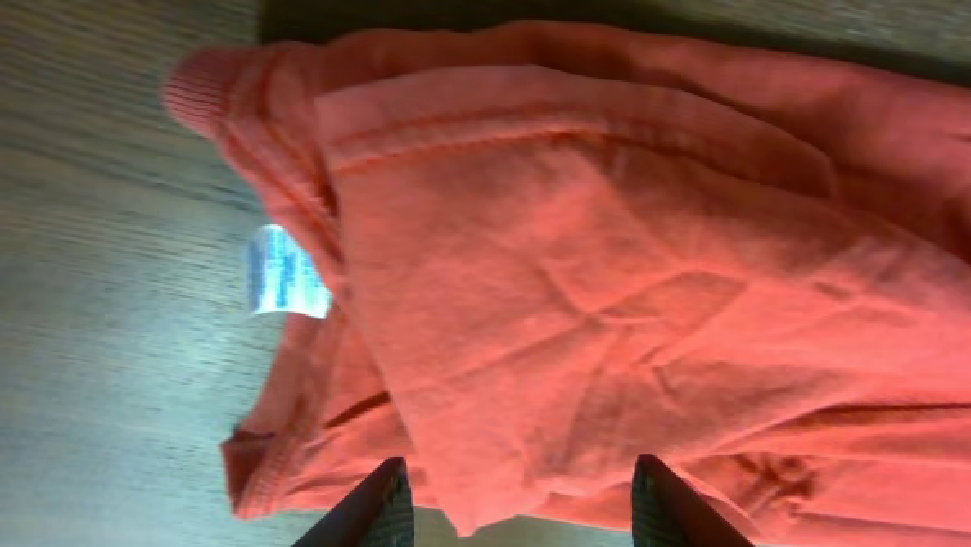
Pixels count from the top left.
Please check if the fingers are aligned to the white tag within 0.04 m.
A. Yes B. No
B.

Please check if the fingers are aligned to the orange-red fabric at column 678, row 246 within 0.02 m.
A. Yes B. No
B.

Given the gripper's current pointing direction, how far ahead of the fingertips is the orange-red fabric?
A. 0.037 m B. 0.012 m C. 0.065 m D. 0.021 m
A.

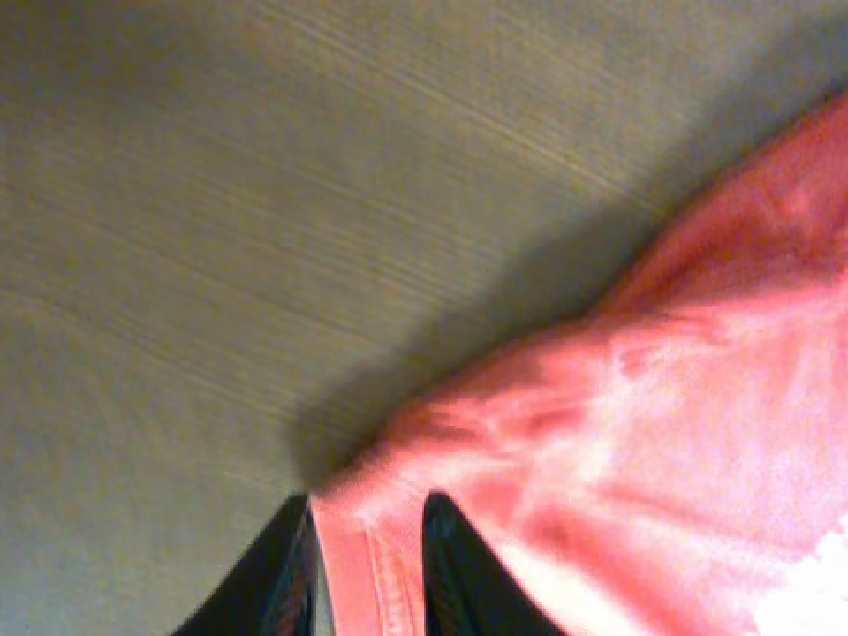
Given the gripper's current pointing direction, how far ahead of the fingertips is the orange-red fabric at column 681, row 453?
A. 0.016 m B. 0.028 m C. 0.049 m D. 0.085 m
D.

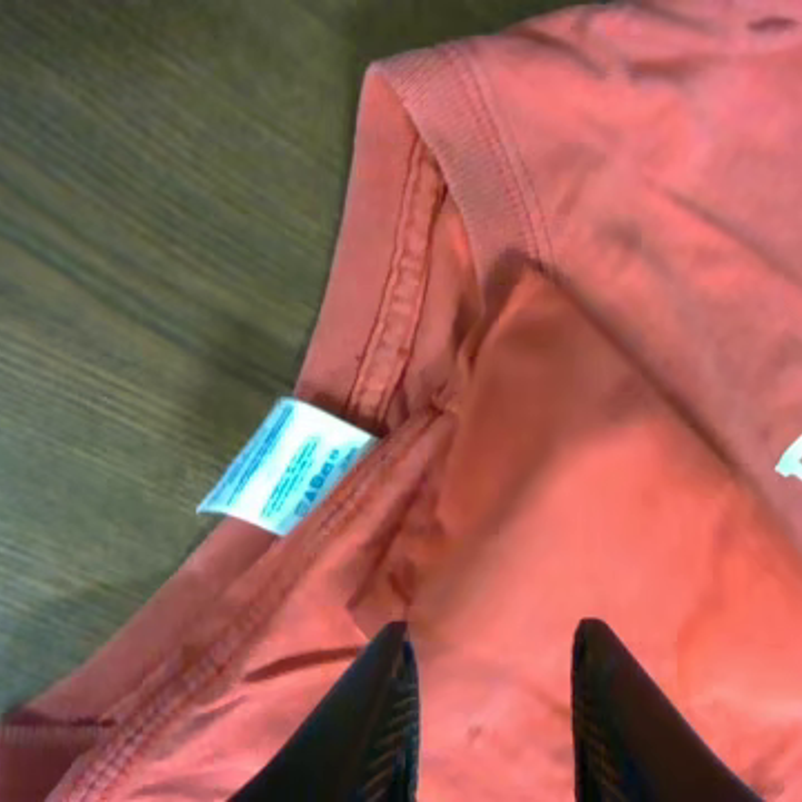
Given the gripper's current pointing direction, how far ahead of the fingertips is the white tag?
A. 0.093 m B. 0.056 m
A.

